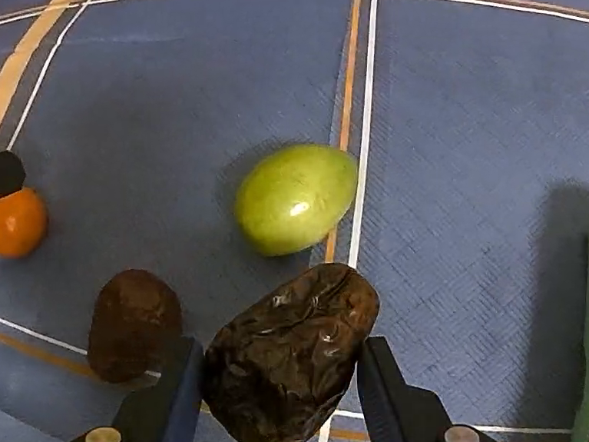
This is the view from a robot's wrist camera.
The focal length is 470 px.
- Which way should I slide the crop box to centre the orange at pixel (11, 223), left or right?
- Left.
- Which way should a wrist camera swing, left or right, to re-center its view from the wrinkled dark fruit at pixel (279, 365) to the orange at pixel (11, 223)?
- Left.
